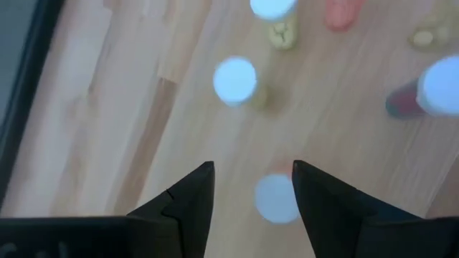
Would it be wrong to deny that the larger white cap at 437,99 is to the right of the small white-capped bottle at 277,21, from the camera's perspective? yes
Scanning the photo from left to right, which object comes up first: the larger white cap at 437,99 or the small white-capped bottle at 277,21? the small white-capped bottle
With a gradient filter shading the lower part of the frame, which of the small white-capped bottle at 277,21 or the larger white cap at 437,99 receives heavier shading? the larger white cap
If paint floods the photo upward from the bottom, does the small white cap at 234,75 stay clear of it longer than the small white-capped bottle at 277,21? no
